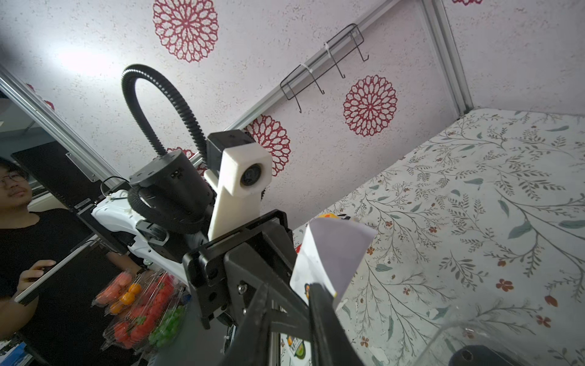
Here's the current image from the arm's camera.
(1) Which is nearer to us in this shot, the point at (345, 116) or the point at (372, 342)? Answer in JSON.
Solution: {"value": "point at (372, 342)"}
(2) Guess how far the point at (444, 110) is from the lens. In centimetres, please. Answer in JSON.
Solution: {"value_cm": 66.6}
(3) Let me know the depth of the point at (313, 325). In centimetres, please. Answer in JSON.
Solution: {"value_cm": 7.5}
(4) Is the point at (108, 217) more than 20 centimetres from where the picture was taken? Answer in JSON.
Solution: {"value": true}
